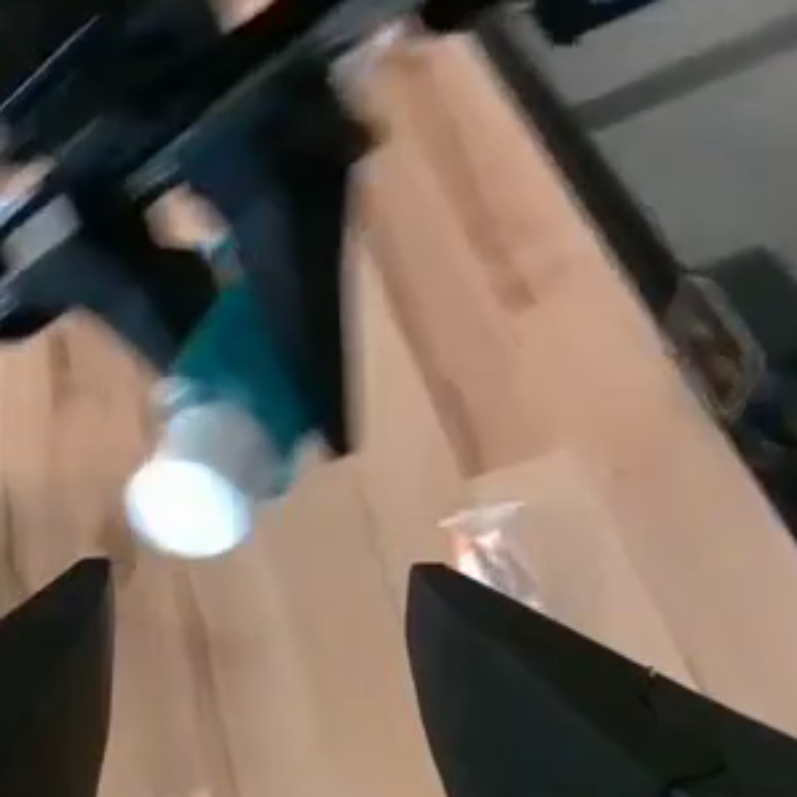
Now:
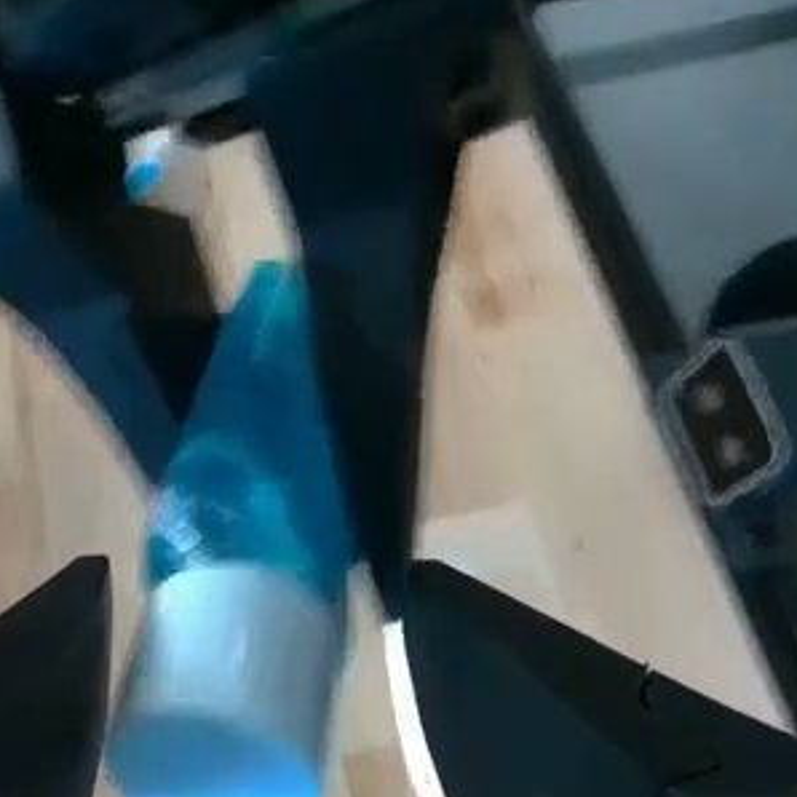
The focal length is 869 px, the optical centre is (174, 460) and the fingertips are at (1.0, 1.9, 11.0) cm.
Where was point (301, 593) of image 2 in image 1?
[253, 418]
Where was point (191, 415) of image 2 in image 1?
[185, 340]
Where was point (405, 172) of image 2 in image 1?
[266, 182]
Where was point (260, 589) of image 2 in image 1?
[225, 413]
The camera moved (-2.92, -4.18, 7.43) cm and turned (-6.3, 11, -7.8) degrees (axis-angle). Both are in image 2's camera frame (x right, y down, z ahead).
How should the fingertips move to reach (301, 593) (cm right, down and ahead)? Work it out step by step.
In image 1: (253, 418)
Lens distortion: small
Corrected for the turn = (253, 418) rotated by (6.3, -11, 7.8) degrees = (98, 321)
Disparity in y = 321 - 593 = -272 px
Pixels from centre = 321 - 460 = -139 px
Depth = (focal length · move down - pixels from centre · move ahead) / disparity = (869 · (-4.18) - (-139) · 7.43) / (-272) = (-3632.42 - (-1032.77)) / (-272) = -2599.65 / (-272) = 9.6 cm
Right of the camera = (x - centre x) · depth / focal length = (301 - 174) · 9.6 / 869 = 1.4 cm
Down from the camera = (y - centre y) · depth / focal length = (593 - 460) · 9.6 / 869 = 1.5 cm
From the fingertips = (right, down, depth) - fingertips = (1.4, 1.5, 9.6) - (1.0, 1.9, 11.0) = (0.4, -0.4, -1.4) cm
Between the fingers? yes
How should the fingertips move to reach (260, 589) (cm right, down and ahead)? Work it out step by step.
In image 1: (225, 413)
Lens distortion: small
Corrected for the turn = (225, 413) rotated by (6.3, -11, 7.8) degrees = (70, 312)
Disparity in y = 312 - 589 = -277 px
Pixels from centre = 312 - 460 = -148 px
Depth = (focal length · move down - pixels from centre · move ahead) / disparity = (869 · (-4.18) - (-148) · 7.43) / (-277) = (-3632.42 - (-1099.64)) / (-277) = -2532.78 / (-277) = 9.1 cm
Right of the camera = (x - centre x) · depth / focal length = (260 - 174) · 9.1 / 869 = 0.9 cm
Down from the camera = (y - centre y) · depth / focal length = (589 - 460) · 9.1 / 869 = 1.4 cm
From the fingertips = (right, down, depth) - fingertips = (0.9, 1.4, 9.1) - (1.0, 1.9, 11.0) = (-0.1, -0.5, -1.9) cm
Between the fingers? maybe
